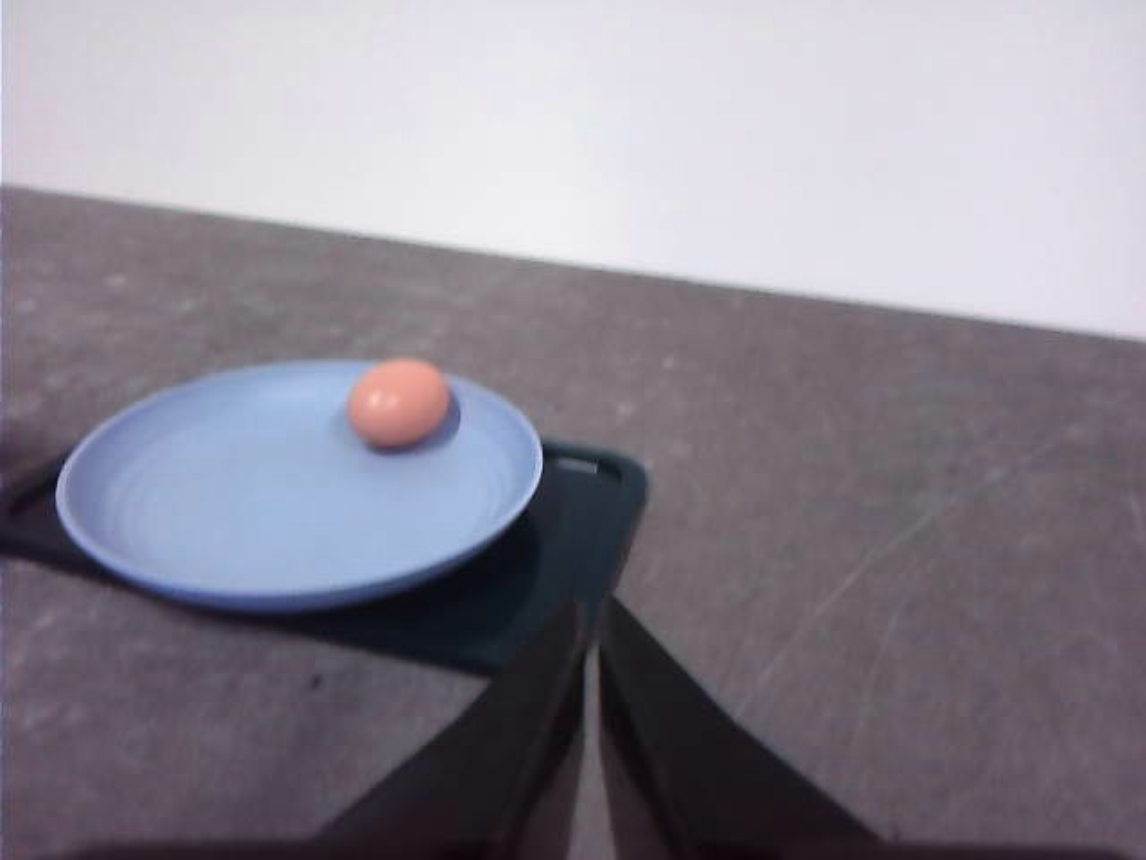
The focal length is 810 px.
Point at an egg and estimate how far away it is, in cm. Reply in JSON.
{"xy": [400, 402], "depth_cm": 39.5}
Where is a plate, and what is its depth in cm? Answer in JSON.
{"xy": [228, 493], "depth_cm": 36.9}
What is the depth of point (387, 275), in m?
0.682
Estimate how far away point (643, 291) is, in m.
0.696
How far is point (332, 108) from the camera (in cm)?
73.6
